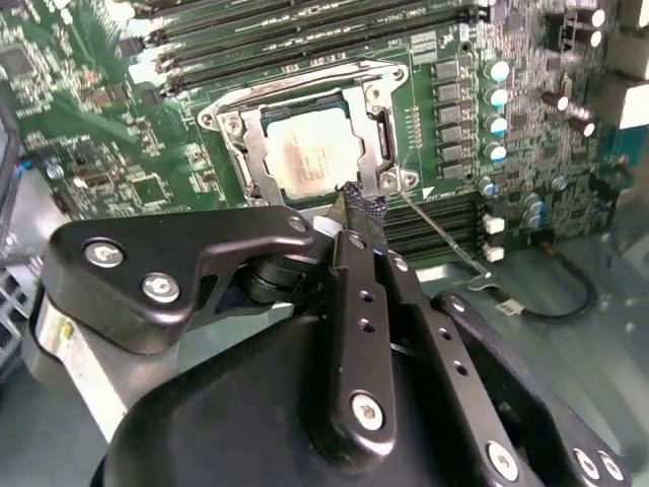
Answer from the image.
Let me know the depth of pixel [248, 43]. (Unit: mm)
176 millimetres from the camera.

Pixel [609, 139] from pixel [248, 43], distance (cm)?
Estimated: 18.6 centimetres.

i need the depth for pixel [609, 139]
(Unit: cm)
It's about 20.6 centimetres away.

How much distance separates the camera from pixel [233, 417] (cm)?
Around 5.9 centimetres.

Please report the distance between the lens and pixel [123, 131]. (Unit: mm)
I'd say 199 millimetres.

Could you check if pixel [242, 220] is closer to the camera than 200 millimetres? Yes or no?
yes

